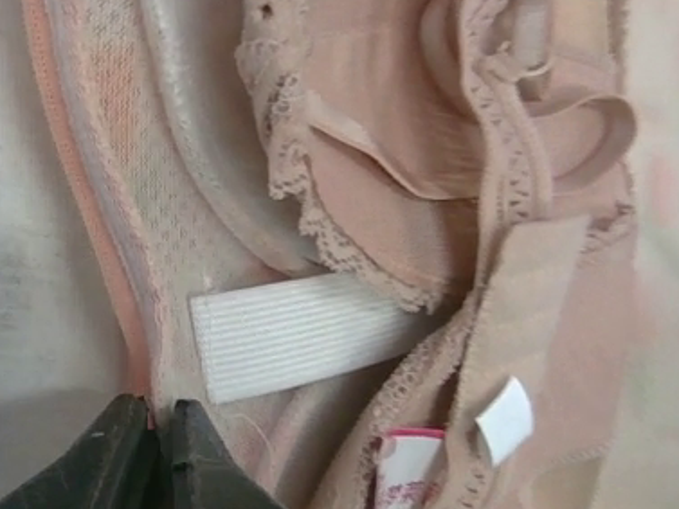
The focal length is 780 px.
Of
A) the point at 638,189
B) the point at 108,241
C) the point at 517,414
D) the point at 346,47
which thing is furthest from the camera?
the point at 638,189

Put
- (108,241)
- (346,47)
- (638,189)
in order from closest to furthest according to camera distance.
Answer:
(108,241), (346,47), (638,189)

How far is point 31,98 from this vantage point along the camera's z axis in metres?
0.152

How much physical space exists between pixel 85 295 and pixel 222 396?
0.037 meters

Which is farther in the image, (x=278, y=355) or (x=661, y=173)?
(x=661, y=173)

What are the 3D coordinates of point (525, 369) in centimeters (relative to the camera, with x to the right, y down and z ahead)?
(4.2, 2.7, 19.0)

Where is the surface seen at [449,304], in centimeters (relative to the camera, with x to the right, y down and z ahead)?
(2.4, 1.2, 18.4)

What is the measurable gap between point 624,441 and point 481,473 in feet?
0.494

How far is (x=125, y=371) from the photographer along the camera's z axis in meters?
0.170

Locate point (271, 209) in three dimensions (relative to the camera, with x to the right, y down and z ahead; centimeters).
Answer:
(-1.5, -0.9, 16.6)

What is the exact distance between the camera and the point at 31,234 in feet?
0.505

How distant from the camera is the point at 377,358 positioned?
181 mm

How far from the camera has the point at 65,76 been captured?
0.135m

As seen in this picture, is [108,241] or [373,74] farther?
[373,74]

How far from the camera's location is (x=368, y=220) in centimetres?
16.8

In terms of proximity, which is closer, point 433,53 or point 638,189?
point 433,53

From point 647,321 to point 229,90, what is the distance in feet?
0.713

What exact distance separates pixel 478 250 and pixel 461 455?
0.149 ft

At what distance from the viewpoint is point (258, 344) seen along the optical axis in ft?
0.542

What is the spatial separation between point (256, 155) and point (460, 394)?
67 mm

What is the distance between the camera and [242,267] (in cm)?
16.5

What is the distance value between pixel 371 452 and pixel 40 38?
4.13 inches

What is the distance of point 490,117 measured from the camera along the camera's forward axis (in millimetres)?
172
